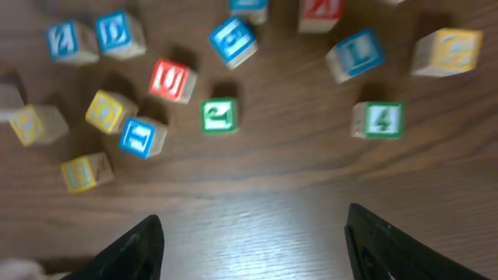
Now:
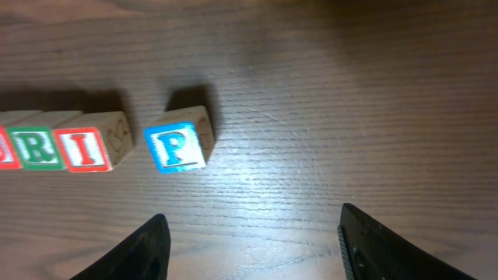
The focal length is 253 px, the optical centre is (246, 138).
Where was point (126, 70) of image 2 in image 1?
hidden
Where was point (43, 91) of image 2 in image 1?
[77, 260]
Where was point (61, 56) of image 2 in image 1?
[89, 240]
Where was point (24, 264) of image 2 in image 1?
out of view
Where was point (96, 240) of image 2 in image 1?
out of view
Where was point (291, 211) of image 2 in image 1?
out of view
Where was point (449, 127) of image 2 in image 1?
[313, 261]
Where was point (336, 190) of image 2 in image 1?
out of view
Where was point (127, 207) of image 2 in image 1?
out of view
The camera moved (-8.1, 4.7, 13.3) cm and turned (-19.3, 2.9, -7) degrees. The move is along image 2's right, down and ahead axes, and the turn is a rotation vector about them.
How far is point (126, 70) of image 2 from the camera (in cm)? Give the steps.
Match in image 1: hidden, so can't triangulate
Depth ≈ 15.9 cm
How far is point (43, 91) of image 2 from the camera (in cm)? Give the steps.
Match in image 1: (77, 260)
Lens distortion: small
With the camera's turn undone = (77, 260) rotated by (19.3, -2.9, 7) degrees = (65, 149)
Shift in y = 149 − 91 = 58 px
Pixels from centre = 149 − 138 = 11 px
Depth = (focal length × move down − pixels from centre × move ahead) / shift = (253 × 4.7 − 11 × 13.3) / 58 = (1189.1 − 146.3) / 58 = 1042.8 / 58 = 18.0 cm
